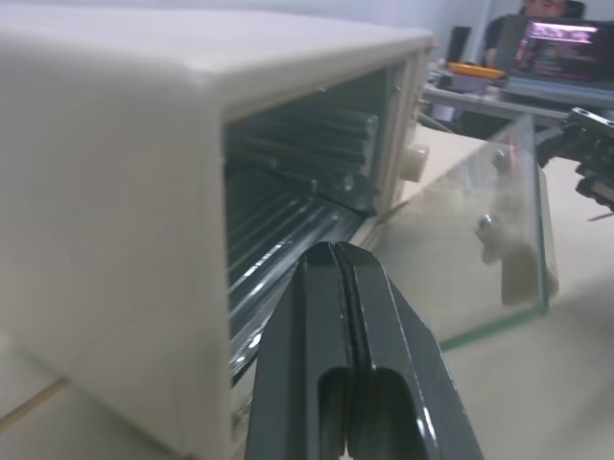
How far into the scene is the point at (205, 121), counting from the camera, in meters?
Approximately 0.087 m
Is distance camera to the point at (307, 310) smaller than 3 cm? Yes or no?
No
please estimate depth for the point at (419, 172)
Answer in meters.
Approximately 0.378 m
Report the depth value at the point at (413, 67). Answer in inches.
Approximately 11.2 in
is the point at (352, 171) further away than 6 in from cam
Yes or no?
Yes
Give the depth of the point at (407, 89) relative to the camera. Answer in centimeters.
Approximately 29.5 cm
